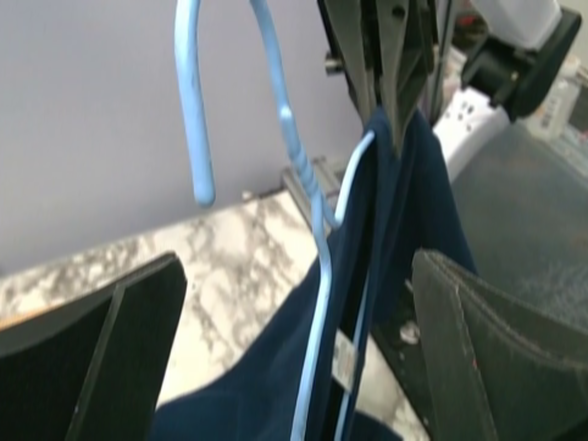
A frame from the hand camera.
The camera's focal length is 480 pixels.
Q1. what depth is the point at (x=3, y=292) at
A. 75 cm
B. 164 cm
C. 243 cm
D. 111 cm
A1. A.

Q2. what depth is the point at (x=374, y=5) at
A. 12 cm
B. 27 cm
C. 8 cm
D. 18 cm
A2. B.

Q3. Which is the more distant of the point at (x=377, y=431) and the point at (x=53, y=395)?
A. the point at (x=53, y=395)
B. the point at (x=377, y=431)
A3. B.

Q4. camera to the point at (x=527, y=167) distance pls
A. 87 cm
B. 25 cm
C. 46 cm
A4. A.

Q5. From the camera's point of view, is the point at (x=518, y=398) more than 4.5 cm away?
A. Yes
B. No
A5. A.

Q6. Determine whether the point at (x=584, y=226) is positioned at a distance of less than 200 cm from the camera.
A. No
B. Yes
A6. B.

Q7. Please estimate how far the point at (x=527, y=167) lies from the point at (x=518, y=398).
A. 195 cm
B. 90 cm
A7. B.

